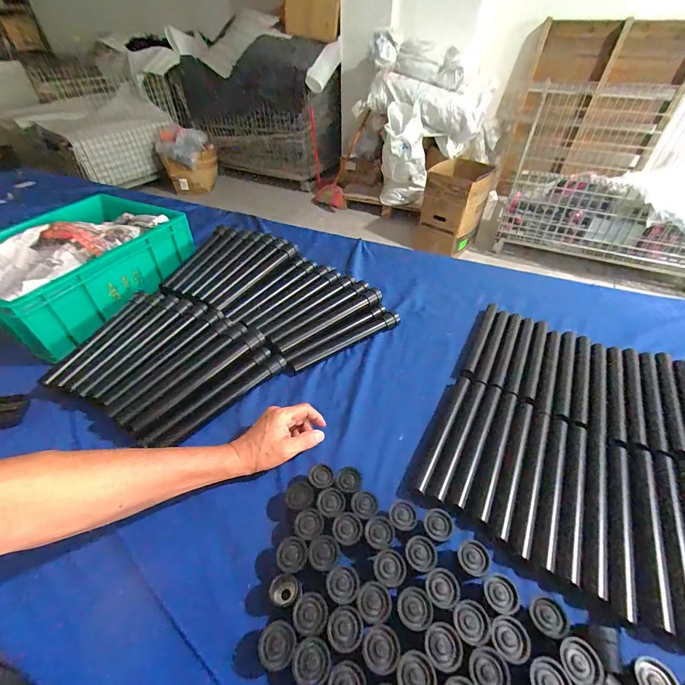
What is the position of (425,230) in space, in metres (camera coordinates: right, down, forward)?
(0.535, -0.723, 2.145)

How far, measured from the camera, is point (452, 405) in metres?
0.538

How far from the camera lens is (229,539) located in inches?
16.55

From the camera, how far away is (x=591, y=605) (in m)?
0.349

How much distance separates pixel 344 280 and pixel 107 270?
470 mm

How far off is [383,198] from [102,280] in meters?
2.181

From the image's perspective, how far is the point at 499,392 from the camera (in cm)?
55.1

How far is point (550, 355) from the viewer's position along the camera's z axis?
603mm

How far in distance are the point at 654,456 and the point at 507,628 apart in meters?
0.322

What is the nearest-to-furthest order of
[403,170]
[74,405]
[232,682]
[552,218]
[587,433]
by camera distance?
[232,682] → [587,433] → [74,405] → [552,218] → [403,170]

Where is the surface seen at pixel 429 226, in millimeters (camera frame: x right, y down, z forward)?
(549, -732, 2096)

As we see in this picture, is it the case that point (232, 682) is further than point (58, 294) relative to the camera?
No

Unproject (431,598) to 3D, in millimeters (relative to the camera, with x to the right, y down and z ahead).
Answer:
(93, 268, 348)

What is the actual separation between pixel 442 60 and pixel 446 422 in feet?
8.212

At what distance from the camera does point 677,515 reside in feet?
1.332

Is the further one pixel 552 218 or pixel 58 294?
pixel 552 218

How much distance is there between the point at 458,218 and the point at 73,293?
186.2 cm

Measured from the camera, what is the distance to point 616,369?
0.570 metres

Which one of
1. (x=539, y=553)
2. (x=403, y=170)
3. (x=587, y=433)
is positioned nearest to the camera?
(x=539, y=553)

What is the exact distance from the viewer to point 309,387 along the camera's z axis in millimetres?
583

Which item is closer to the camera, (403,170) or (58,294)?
(58,294)

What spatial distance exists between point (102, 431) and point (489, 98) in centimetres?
274.3

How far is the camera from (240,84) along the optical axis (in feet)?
7.370
